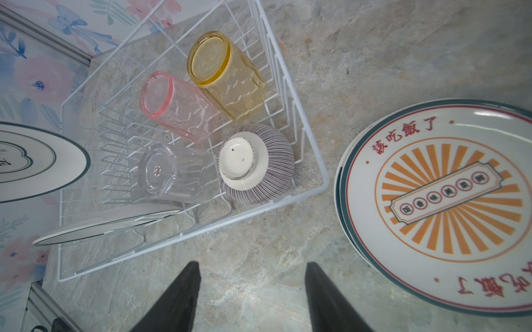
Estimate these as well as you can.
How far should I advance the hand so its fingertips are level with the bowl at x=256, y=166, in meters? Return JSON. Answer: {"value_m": 0.129}
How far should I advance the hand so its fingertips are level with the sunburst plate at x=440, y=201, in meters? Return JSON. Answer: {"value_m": 0.080}
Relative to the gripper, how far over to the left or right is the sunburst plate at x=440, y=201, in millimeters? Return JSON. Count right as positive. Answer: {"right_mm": 182}
